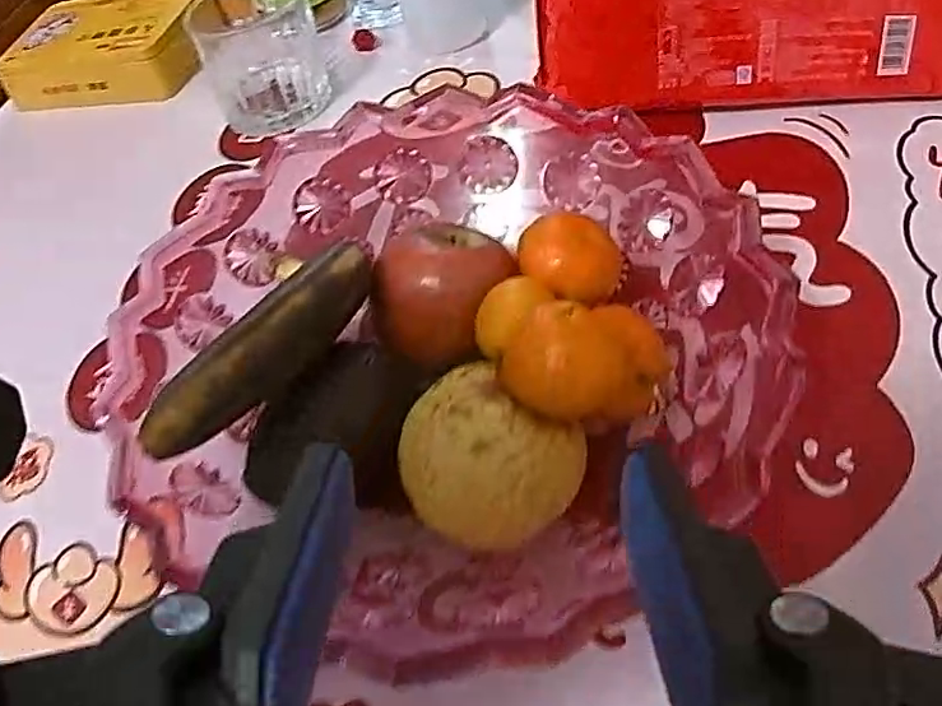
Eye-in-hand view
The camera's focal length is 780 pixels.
### If a push sent the red apple sliding away from the dark overripe banana, which direction would it head from the camera's viewpoint, left or right?
right

### After a 90-degree clockwise rotation of the image, is the red apple positioned above or below the dark overripe banana?
below

